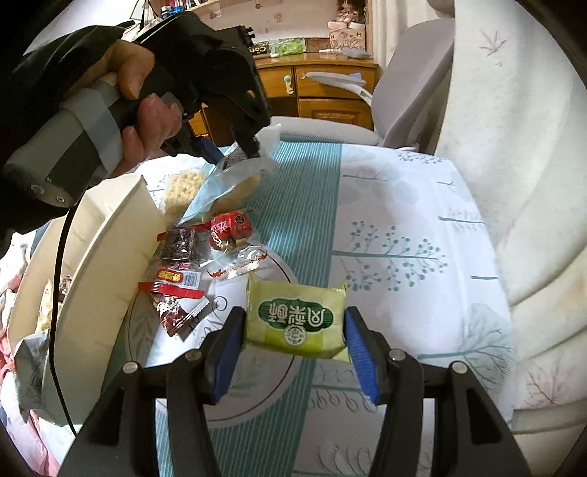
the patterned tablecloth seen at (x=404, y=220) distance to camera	9.5 inches.
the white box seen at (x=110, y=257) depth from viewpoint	6.8 inches.
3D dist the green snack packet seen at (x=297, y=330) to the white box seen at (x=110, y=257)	8.0 inches.
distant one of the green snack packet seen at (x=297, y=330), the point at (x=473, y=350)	The point at (x=473, y=350).
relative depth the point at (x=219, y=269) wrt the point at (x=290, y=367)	2.3 inches.
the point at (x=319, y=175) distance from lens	11.7 inches.
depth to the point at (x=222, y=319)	7.7 inches.
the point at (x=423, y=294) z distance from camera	7.5 inches.
